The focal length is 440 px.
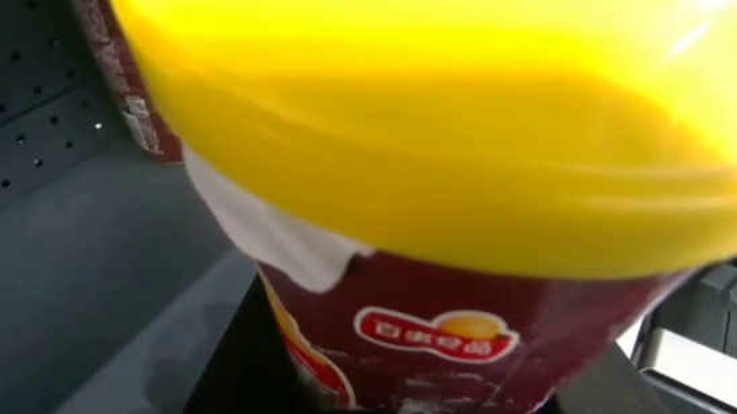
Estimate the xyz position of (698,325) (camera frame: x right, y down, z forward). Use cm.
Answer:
(29.8, 10.8, 39.2)

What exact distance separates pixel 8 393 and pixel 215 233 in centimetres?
14.3

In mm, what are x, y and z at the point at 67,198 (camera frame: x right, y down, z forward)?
(-217, -6, 315)

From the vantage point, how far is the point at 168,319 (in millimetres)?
264

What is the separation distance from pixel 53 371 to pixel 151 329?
52 mm

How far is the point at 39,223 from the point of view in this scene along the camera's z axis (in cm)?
29.7

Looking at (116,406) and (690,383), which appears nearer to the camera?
(116,406)

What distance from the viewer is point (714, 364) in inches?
14.29

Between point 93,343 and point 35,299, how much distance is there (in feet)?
0.16

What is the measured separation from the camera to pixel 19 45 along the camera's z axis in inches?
10.91

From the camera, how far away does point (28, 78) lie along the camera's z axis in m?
0.29

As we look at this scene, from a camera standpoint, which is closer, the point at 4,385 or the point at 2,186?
the point at 4,385

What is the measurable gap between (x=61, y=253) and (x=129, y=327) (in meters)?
0.08

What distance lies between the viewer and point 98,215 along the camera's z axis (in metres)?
0.31

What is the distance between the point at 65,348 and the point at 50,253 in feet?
0.24

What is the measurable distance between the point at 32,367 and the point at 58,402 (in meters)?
0.03

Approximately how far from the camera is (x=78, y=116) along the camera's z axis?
1.062 ft

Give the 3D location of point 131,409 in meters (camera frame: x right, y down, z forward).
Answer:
(-0.127, 0.108, 0.228)

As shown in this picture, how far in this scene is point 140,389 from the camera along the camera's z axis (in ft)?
0.77

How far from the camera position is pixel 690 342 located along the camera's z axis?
378 mm

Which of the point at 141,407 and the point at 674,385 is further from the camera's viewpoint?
the point at 674,385
